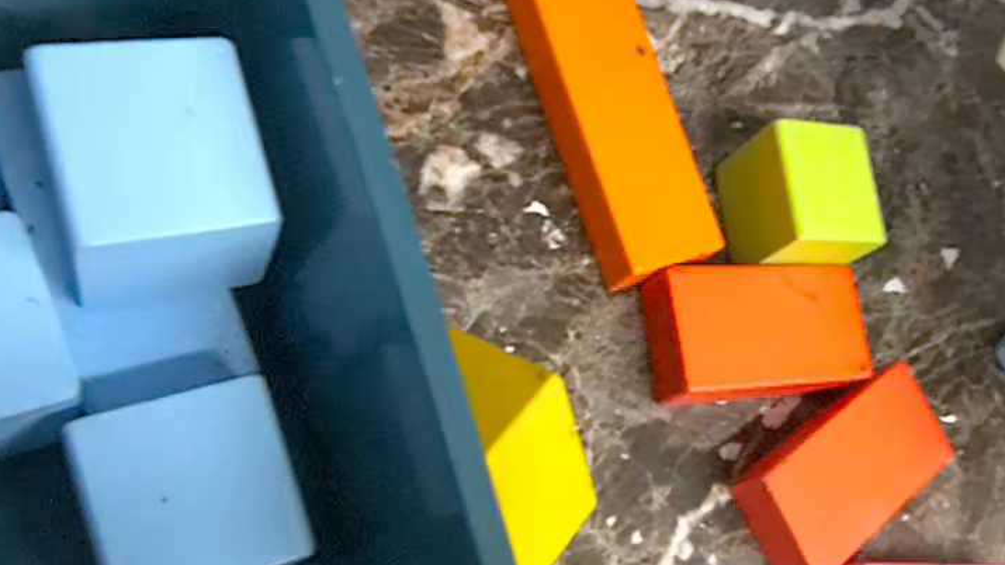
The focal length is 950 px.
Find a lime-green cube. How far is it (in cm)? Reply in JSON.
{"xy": [796, 189], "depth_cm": 23.3}
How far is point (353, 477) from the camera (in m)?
0.17
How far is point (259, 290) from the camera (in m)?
0.18
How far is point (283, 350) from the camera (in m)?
0.18
